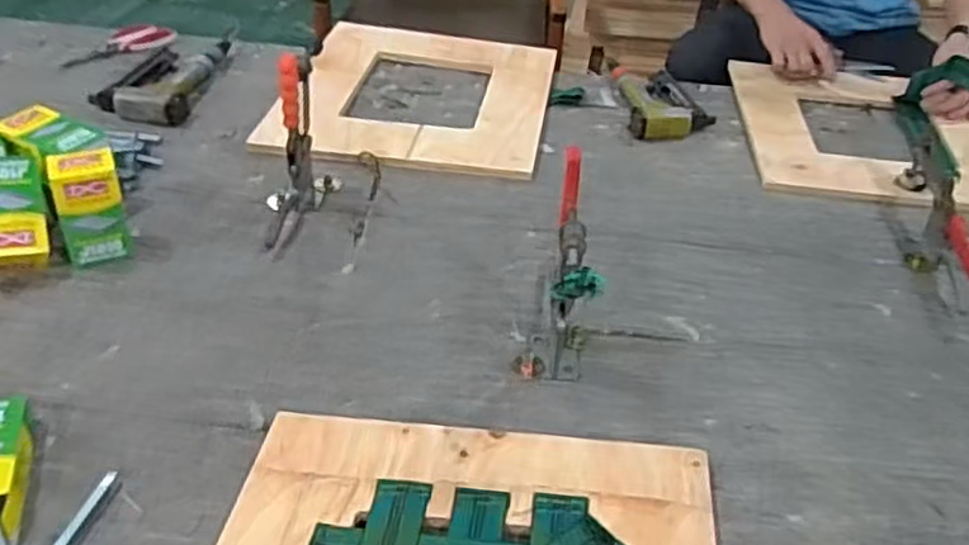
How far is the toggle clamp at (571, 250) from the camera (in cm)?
80.9
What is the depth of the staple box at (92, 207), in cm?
93.5
